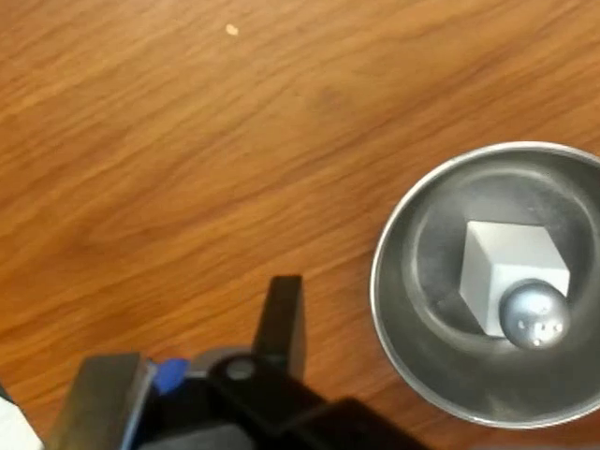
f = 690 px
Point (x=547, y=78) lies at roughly 29.1 cm from the camera.
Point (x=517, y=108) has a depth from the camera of 29.6 cm.
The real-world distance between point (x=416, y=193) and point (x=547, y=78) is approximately 8.0 cm.
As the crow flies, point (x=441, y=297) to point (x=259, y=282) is 8.7 cm.
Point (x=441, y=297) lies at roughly 32.0 cm from the camera.
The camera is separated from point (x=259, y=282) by 33.4 cm.
